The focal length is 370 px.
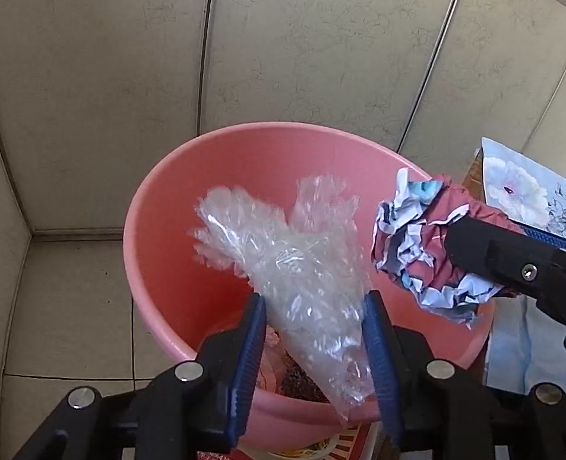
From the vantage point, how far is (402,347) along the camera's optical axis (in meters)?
0.088

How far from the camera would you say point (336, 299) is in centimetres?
12.0

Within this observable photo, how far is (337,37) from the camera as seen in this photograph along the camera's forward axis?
509mm

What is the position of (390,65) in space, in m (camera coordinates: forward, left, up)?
(0.561, -0.180, 0.280)

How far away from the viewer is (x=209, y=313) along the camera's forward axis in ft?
1.073

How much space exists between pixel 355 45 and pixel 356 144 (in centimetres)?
33.5

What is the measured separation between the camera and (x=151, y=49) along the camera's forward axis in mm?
464

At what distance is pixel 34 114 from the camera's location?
47.9 centimetres

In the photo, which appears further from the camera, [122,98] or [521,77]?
[521,77]

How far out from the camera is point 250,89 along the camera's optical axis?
55.1cm

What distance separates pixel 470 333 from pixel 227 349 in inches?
5.67

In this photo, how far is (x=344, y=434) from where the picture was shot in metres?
0.334

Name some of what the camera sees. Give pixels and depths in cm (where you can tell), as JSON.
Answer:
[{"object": "pink bucket", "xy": [175, 224], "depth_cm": 23.6}, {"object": "crumpled clear plastic wrap", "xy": [294, 260]}, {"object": "tiled floor", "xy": [68, 301], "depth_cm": 63.0}]

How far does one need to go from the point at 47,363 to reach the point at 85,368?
0.270ft

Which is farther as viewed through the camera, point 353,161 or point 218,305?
point 218,305

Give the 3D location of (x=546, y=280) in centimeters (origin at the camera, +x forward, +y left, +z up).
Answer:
(7.9, -7.0, -1.5)

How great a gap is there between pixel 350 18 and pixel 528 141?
0.604 m

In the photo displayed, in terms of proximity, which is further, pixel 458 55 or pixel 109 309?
pixel 109 309
